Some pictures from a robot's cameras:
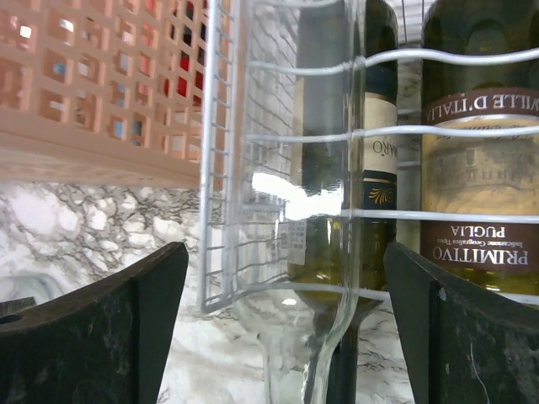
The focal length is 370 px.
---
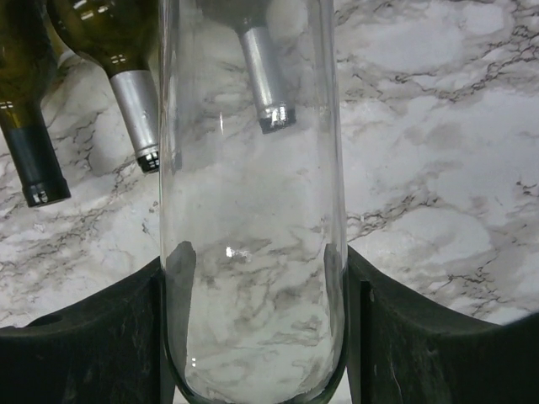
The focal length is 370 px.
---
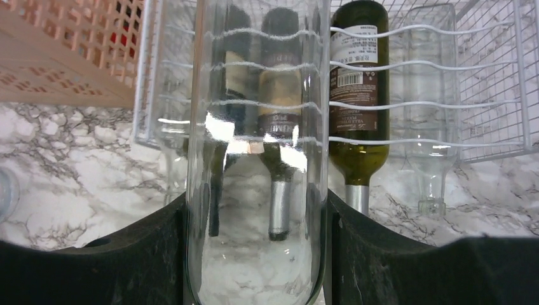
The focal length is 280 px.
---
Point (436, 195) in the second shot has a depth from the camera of 29.2 centimetres.
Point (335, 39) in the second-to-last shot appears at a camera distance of 28.7 centimetres.
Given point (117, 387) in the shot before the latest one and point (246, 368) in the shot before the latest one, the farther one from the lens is point (246, 368) in the shot before the latest one.
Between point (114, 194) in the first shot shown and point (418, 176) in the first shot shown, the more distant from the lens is point (114, 194) in the first shot shown.
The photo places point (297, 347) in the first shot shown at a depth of 16.4 centimetres.
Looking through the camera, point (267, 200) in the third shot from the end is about 19.4 centimetres away.
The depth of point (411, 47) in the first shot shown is 29.2 centimetres.
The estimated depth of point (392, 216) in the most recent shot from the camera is 37.1 centimetres.
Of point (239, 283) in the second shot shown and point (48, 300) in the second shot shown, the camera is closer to point (239, 283) in the second shot shown.
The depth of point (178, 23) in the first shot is 27.9 centimetres.
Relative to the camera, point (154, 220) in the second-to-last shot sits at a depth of 31.8 centimetres.
